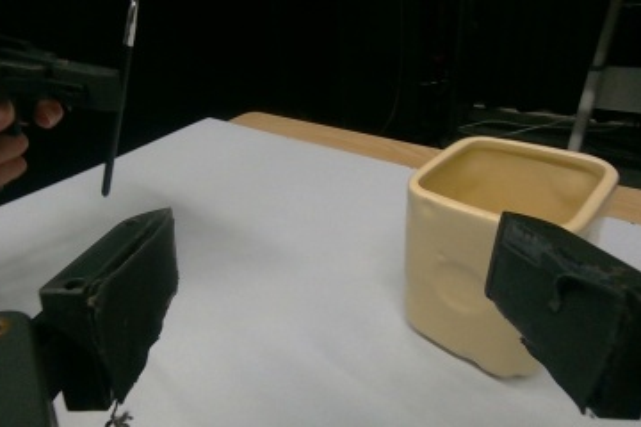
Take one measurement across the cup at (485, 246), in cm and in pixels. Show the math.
Physical span ≈ 12.9 cm
Edges: (443, 345), (530, 145)
Span in the image = √((530 - 443)² + (345 - 145)²) = 218 px
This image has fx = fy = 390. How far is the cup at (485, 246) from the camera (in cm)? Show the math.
Depth = focal length × physical span / span in the image = 390 × 12.9 / 218 = 23.1 cm
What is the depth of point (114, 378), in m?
0.066
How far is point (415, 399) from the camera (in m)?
0.221
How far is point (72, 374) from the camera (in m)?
0.065
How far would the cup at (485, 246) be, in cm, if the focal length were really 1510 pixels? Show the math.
Depth = focal length × physical span / span in the image = 1510 × 12.9 / 218 = 89.4 cm
